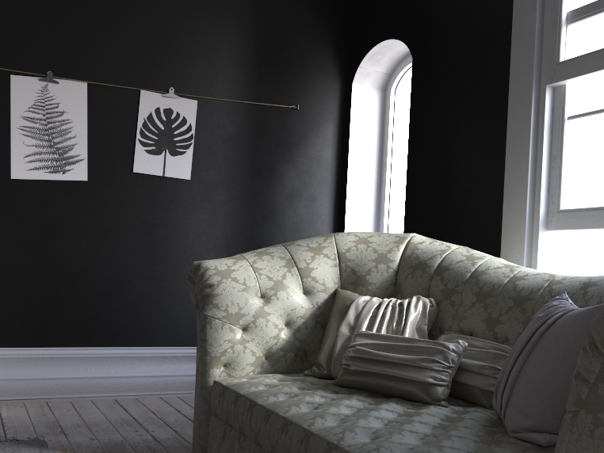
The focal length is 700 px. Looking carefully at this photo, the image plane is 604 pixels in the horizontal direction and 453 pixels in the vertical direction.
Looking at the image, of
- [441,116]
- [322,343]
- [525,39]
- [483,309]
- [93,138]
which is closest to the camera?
[483,309]

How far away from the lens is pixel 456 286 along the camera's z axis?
3079 millimetres

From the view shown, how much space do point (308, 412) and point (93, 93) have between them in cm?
320

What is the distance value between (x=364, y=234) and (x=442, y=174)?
107 centimetres

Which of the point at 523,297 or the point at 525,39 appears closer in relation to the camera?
the point at 523,297

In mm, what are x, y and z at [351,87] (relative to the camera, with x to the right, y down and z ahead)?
(390, -1087, 5565)

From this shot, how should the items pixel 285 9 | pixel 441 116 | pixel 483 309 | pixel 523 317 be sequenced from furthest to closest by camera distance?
1. pixel 285 9
2. pixel 441 116
3. pixel 483 309
4. pixel 523 317

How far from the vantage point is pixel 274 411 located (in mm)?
2454

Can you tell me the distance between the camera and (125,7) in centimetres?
492

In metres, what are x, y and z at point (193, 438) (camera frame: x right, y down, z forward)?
(-0.49, 0.97, 3.18)

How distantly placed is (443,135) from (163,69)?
201 centimetres

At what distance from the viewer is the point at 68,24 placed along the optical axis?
475cm

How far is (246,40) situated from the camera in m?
5.29

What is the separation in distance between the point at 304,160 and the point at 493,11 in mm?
1896

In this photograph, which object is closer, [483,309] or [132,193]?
[483,309]

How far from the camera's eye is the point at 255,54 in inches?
209

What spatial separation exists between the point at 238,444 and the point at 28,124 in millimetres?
2855

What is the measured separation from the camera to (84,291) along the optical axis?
4.73m

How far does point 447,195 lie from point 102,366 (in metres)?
2.55

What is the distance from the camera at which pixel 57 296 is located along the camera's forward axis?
15.3 ft

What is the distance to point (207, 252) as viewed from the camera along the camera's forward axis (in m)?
5.10

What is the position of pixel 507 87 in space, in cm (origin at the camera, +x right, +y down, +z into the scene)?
(114, -77, 392)

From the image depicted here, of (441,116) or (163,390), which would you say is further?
(163,390)
